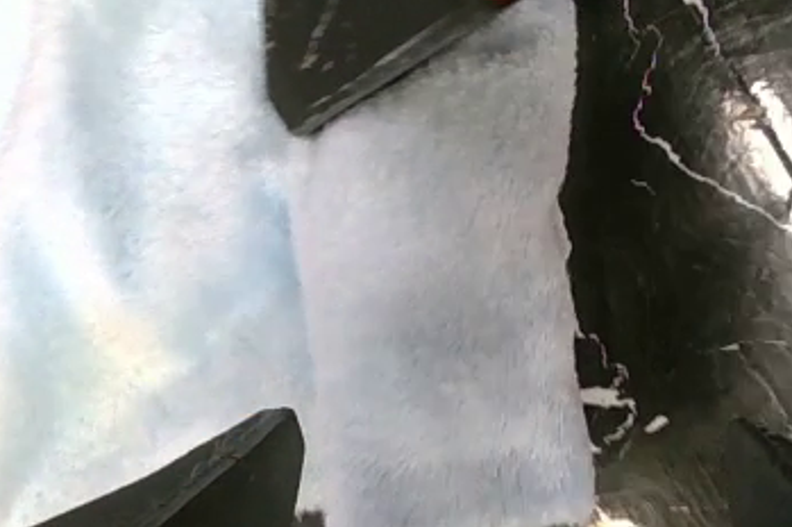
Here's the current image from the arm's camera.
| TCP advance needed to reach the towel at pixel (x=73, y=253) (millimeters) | 71 |
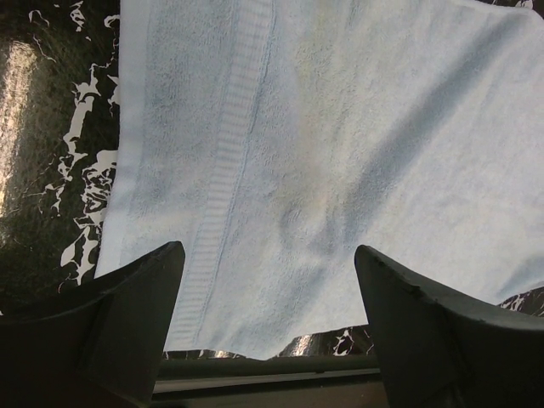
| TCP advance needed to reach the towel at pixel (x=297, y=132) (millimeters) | 114 |
